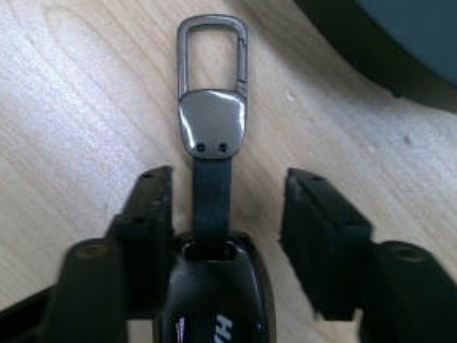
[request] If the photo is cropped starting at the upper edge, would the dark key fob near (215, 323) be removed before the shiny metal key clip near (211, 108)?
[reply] no
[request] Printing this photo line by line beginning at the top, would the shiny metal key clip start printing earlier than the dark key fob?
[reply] yes
